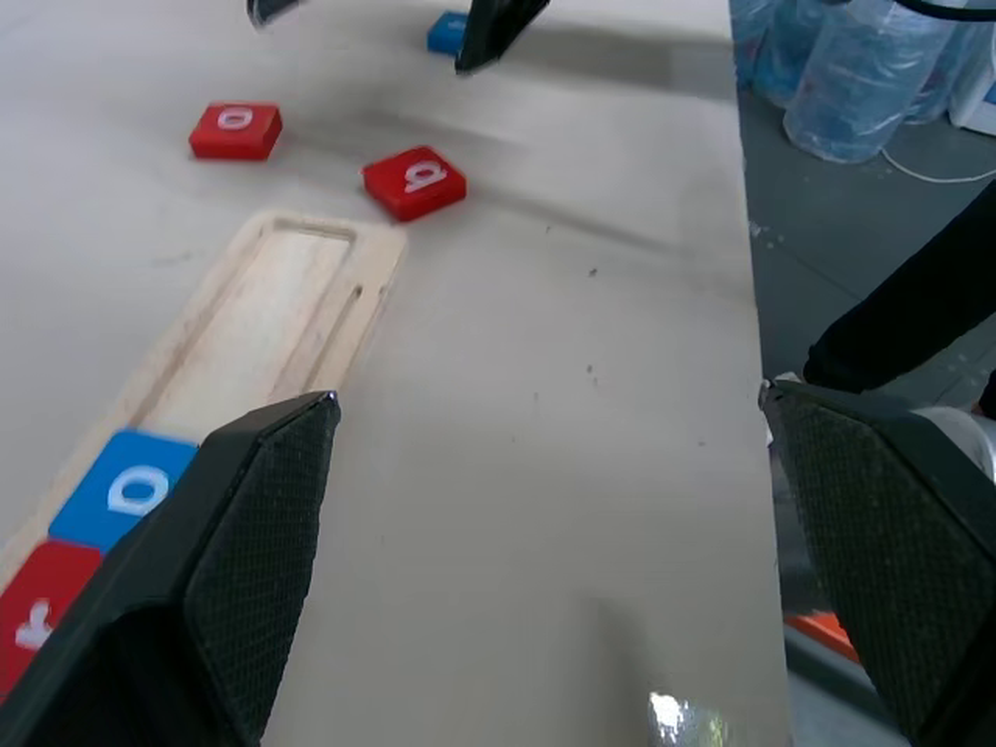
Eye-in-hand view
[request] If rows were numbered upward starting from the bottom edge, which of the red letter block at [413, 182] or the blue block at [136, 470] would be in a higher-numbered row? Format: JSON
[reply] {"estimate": "the red letter block"}
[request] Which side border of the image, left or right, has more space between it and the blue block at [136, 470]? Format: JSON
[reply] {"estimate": "right"}
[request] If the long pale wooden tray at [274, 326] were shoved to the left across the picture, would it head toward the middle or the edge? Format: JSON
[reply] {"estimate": "the edge"}
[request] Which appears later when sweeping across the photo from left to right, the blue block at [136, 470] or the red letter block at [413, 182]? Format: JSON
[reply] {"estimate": "the red letter block"}
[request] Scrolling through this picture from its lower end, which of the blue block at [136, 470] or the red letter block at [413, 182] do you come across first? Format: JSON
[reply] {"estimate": "the blue block"}
